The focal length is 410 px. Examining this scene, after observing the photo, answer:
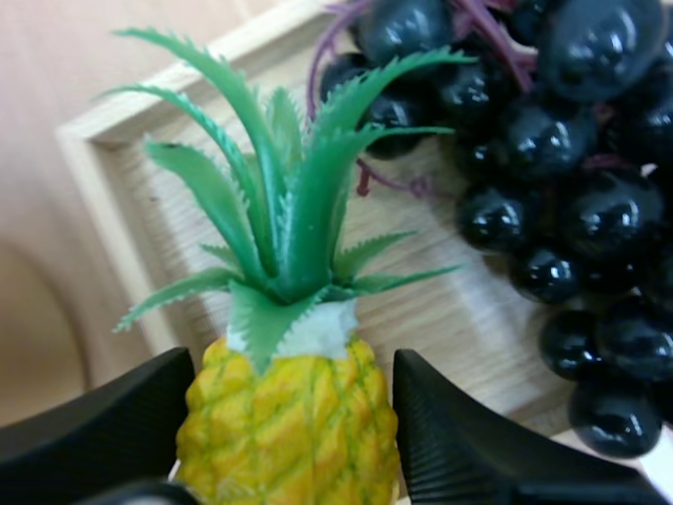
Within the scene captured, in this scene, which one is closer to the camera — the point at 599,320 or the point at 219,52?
the point at 599,320

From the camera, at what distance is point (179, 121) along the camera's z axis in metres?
0.144

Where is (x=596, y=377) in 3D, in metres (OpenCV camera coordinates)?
(0.068, 0.032, 0.107)

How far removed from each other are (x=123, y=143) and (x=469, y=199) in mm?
119

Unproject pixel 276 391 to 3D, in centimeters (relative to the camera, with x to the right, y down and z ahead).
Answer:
(-1.4, 2.9, 8.7)

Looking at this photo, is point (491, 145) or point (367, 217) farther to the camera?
point (367, 217)

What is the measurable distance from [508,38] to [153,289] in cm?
12.4

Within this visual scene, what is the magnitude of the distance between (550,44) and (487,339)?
0.290ft

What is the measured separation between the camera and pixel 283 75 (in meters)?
0.140

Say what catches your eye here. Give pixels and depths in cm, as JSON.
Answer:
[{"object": "green crown", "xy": [283, 211], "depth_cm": 8.8}]

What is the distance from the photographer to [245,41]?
0.127m

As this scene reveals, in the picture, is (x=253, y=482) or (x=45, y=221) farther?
(x=45, y=221)

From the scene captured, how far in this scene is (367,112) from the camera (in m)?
0.103

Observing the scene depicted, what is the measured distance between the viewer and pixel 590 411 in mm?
103

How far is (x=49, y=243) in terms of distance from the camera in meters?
0.159

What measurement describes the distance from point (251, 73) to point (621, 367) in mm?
139

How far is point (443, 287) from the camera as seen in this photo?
13.5 centimetres

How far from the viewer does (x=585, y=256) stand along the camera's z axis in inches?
3.86
